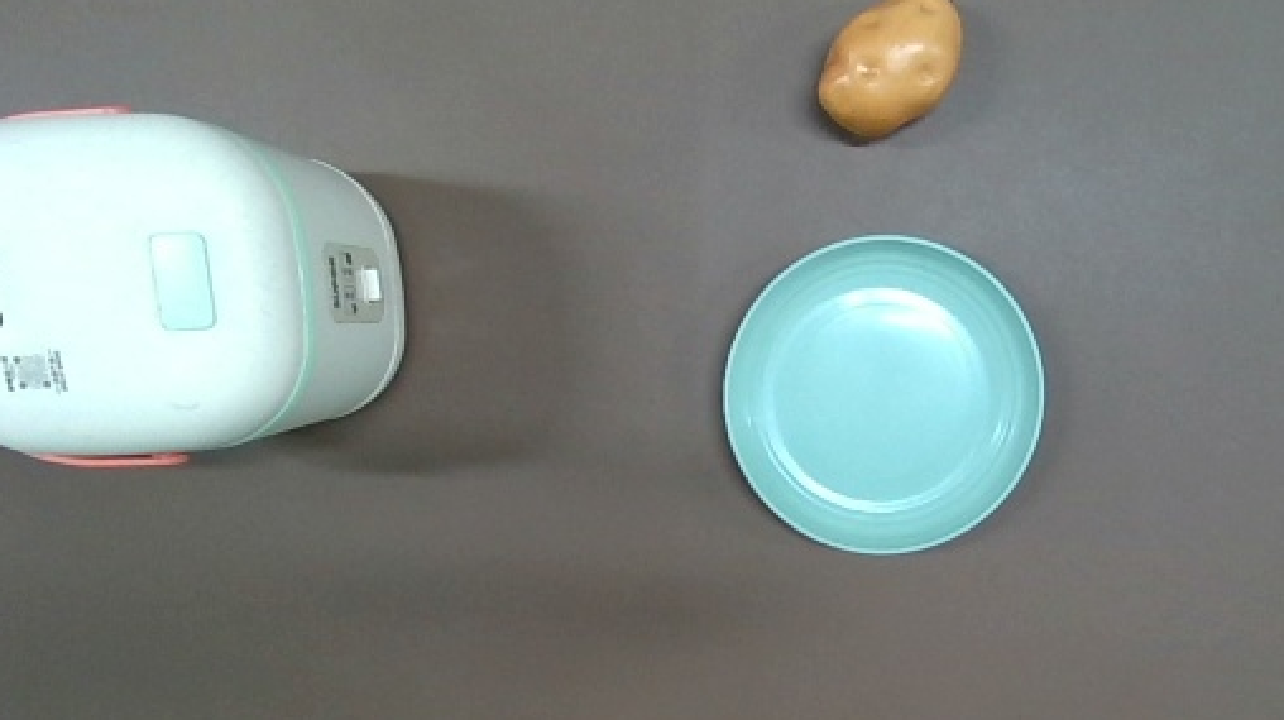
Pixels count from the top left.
Were the photo reflected across its vertical midline, where would the potato end up, left or right? -> Left.
If this photo were turned upside down, which would then appear higher in it: the button at x=180, y=264 or the potato? -> The button.
Someone sharing the camera's viewpoint is told to glance toward the button at x=180, y=264. With 12 o'clock straight ahead, should they glance nearer 3 o'clock or 9 o'clock? -> 9 o'clock.
Using screen coordinates where y increases downward, is the dy needed to move a cursor from the button at x=180, y=264 to the potato positive or negative? -> Negative.
Which way, left or right in the camera's view, would the button at x=180, y=264 move if kicked on the side turned away from the potato? -> Right.
Would placing the potato require less free space than placing the plate at x=883, y=385? -> Yes.
